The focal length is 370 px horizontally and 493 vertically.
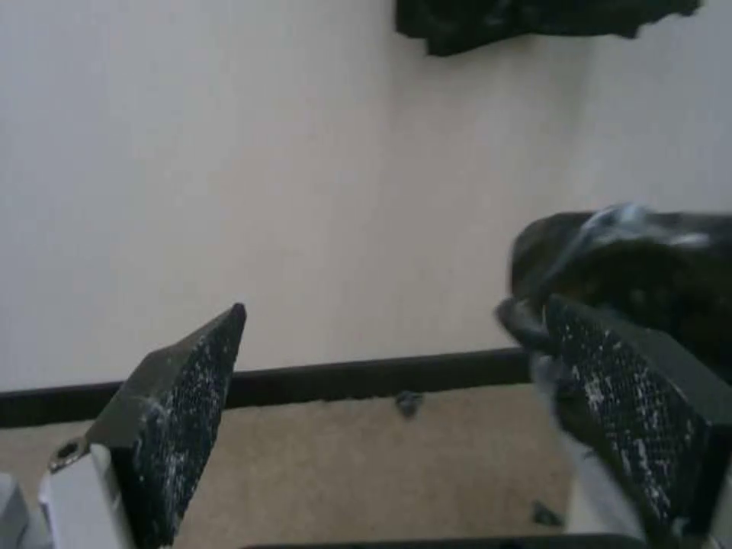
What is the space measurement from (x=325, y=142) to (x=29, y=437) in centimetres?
59.7

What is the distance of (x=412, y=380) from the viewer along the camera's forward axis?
627 mm

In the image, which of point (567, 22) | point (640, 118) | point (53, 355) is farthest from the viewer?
point (53, 355)

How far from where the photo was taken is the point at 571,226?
26.1 centimetres

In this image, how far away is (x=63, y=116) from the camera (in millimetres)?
445

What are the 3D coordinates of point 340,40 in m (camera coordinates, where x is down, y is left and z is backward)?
(-0.212, 0.028, -0.440)

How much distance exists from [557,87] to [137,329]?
0.652 meters

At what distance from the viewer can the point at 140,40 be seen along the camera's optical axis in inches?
16.45

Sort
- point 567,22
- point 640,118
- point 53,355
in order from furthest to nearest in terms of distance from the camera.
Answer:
point 53,355 → point 640,118 → point 567,22

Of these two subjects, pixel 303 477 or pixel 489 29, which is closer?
pixel 489 29

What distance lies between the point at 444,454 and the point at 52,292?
0.600 meters

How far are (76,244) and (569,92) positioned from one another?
68.3 centimetres

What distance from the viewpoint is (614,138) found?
0.507 m

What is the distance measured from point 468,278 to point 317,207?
0.802 ft

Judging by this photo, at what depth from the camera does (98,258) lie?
1.709 feet

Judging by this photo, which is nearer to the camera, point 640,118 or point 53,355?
point 640,118

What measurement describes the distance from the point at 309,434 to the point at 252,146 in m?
0.333

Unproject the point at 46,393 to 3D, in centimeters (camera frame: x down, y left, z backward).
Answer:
(14.0, 51.3, -59.5)

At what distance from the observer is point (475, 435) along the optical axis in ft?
1.880

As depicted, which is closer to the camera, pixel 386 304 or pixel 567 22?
pixel 567 22

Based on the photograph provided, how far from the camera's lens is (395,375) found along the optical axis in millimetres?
623

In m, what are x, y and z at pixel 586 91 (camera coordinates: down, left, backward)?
(-0.183, -0.291, -0.482)

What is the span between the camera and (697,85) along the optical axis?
1.582 ft
